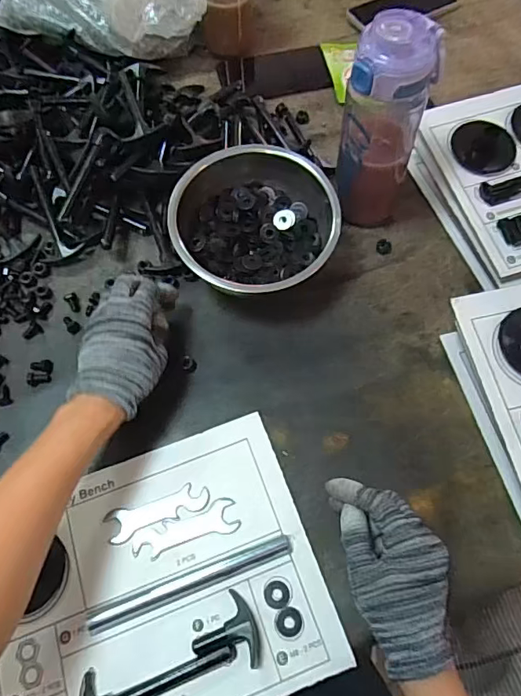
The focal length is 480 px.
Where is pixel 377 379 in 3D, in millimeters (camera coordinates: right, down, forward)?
(119, 33, 494)

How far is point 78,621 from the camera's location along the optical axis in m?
0.405

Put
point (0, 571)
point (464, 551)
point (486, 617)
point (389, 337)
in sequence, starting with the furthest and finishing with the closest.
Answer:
1. point (486, 617)
2. point (389, 337)
3. point (464, 551)
4. point (0, 571)

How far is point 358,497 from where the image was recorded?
0.387 m

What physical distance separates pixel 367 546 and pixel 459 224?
0.370 m

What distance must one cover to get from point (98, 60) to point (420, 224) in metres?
0.495

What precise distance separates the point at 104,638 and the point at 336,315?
0.368m

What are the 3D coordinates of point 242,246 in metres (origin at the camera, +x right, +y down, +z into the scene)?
(-0.020, -0.113, 0.542)

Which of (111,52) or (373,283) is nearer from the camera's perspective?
(373,283)

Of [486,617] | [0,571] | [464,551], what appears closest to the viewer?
[0,571]

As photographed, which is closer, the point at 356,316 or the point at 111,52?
the point at 356,316

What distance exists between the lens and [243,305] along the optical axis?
0.526 metres

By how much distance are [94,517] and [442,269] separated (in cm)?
44.5

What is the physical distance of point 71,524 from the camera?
1.436 ft

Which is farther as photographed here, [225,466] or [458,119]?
[458,119]

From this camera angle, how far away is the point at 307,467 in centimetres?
45.6

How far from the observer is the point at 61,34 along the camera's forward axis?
662 mm

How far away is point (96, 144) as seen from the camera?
55.9 cm

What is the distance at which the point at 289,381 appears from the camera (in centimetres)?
49.4

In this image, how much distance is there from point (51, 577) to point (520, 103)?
696mm

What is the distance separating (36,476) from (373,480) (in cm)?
28.6

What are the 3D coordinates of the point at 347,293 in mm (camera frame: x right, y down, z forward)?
(96, -60, 536)

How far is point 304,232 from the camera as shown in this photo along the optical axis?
0.545m
